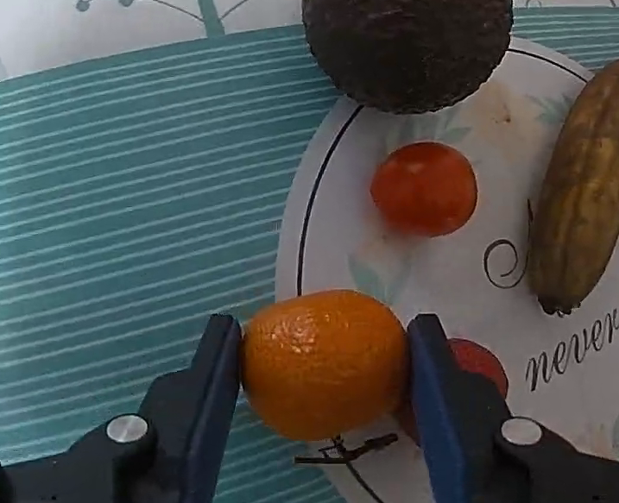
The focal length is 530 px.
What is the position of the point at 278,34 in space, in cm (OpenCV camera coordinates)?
(-1.0, -7.1, 16.5)

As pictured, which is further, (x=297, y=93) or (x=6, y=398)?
(x=297, y=93)

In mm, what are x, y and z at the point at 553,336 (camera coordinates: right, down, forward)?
(86, 32, 172)

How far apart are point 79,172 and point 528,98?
0.538 ft

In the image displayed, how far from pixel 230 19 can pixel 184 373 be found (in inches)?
4.62

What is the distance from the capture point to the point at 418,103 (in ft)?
0.464

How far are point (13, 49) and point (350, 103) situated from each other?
0.112 metres

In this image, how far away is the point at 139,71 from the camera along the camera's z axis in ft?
0.491

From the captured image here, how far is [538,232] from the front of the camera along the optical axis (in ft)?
0.531

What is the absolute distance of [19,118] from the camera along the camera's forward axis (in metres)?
0.137

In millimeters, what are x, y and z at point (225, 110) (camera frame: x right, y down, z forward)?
(-25, -42, 155)

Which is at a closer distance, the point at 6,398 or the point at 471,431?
the point at 471,431

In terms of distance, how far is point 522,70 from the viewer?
19.2cm

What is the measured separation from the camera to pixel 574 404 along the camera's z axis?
170 mm

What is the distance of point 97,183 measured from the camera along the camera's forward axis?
0.462 ft

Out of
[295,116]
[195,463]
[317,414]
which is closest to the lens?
[195,463]

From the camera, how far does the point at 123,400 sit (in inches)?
5.23

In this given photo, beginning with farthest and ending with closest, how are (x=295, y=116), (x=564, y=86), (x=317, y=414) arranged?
(x=564, y=86) > (x=295, y=116) > (x=317, y=414)

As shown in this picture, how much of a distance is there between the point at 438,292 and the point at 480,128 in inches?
2.46

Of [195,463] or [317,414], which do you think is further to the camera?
[317,414]

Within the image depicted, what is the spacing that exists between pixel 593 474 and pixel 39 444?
130 mm

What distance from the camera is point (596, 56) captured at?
0.208 m

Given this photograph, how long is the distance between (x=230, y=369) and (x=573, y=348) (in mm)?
131
